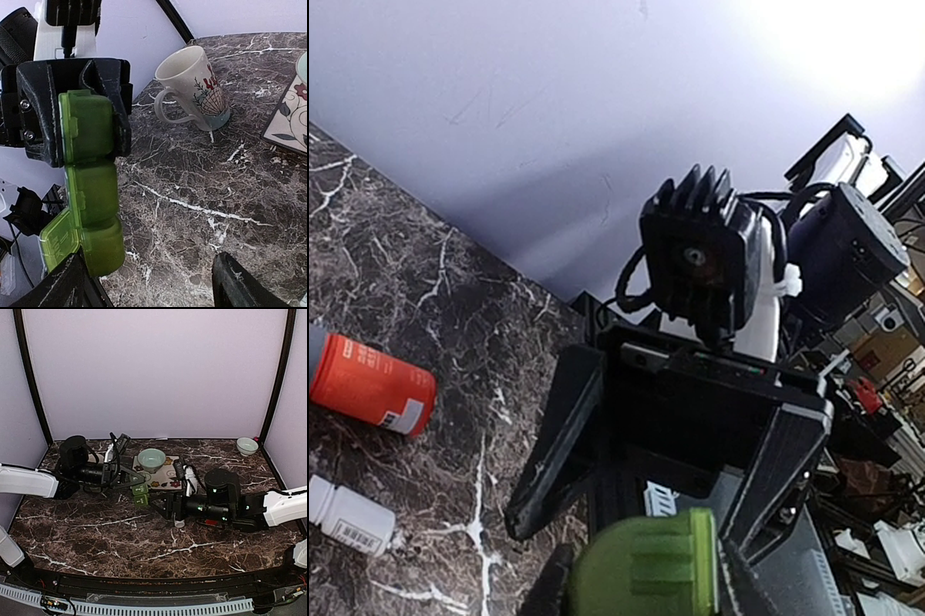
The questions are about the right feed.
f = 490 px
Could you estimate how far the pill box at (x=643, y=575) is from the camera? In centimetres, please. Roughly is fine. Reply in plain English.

The camera sees the pill box at (x=643, y=575) at a depth of 7 centimetres.

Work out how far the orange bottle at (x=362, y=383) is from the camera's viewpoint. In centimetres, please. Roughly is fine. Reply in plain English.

Looking through the camera, the orange bottle at (x=362, y=383) is about 30 centimetres away.

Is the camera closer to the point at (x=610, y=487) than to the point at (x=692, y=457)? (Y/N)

N

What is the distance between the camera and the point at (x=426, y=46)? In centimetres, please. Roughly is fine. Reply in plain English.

The estimated depth of the point at (x=426, y=46) from the camera is 58 centimetres.

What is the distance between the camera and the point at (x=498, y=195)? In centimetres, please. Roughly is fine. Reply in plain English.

The picture puts the point at (x=498, y=195) at a depth of 70 centimetres.

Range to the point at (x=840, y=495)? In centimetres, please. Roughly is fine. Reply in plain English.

The distance from the camera to the point at (x=840, y=495) is 291 centimetres.

